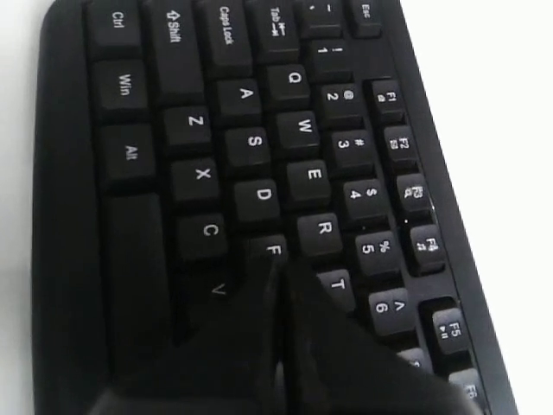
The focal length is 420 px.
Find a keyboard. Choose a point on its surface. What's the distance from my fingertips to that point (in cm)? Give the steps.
Where the fingertips would meet: at (281, 310), depth ≈ 12.0 cm
Keyboard: at (218, 134), depth ≈ 14.7 cm
Ahead = object depth - fingertip depth = 14.7 - 12.0 = 2.7 cm
Right of the fingertips ≈ -2.1 cm
Down from the fingertips ≈ -5.3 cm
Distance = √(ahead² + right² + down²) = √(2.7² + (-2.1)² + (-5.3)²) = 6.3 cm
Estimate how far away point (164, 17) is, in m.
0.154
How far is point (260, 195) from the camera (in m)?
0.142
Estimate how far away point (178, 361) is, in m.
0.064
